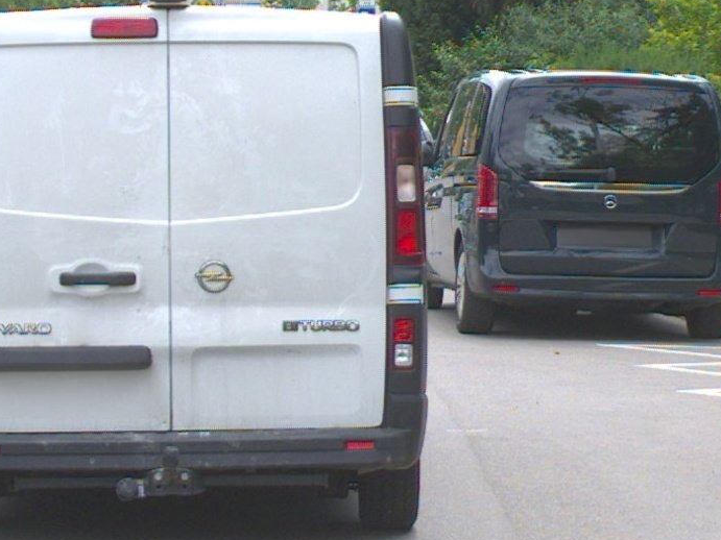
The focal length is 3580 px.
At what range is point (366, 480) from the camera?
1212cm

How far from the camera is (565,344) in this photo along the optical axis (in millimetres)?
23767

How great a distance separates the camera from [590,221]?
79.2 feet

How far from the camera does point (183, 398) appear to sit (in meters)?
12.2

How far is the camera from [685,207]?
79.4ft

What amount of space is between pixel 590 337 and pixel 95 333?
12.5 meters

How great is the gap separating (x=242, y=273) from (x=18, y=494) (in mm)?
1275

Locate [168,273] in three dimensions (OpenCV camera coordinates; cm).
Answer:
(-65, 1, 1218)

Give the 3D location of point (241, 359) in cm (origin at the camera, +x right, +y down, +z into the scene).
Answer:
(-41, 30, 1222)

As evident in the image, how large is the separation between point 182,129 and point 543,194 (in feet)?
39.2

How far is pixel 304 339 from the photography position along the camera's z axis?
12193 mm

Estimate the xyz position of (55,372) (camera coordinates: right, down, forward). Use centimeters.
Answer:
(-103, 34, 1211)

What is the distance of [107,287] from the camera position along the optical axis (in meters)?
12.1

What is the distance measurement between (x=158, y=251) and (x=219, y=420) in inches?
25.0

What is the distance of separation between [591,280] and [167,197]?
40.0ft

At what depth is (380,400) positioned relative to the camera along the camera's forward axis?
12.2 meters

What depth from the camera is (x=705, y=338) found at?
81.1ft
